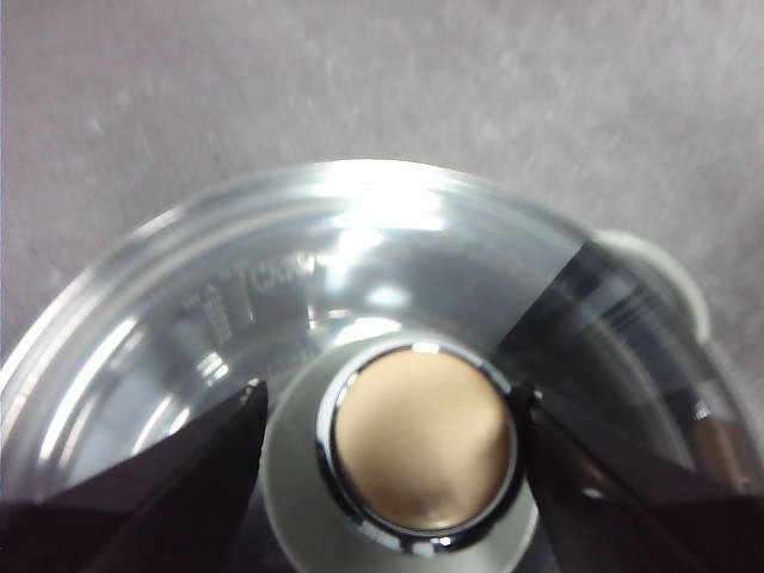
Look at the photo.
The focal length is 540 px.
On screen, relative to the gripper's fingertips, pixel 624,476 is lower.
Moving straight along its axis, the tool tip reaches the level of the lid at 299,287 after 10cm.
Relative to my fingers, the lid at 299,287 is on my left.
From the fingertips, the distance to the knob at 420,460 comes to 2cm.
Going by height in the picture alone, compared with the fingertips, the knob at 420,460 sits lower.
